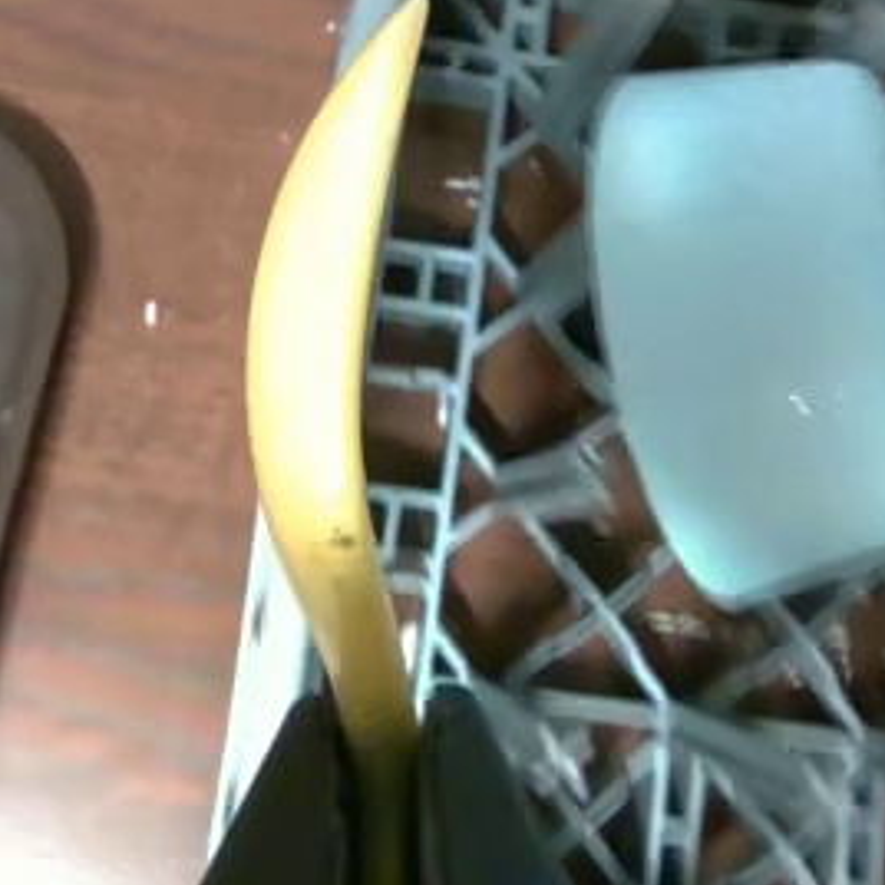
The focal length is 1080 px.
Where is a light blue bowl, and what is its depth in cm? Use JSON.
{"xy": [784, 328], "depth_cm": 18.8}
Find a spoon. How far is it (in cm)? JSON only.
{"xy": [321, 430], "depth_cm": 8.7}
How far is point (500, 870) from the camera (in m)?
0.06
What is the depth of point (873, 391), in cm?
18.7
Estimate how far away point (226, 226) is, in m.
0.31
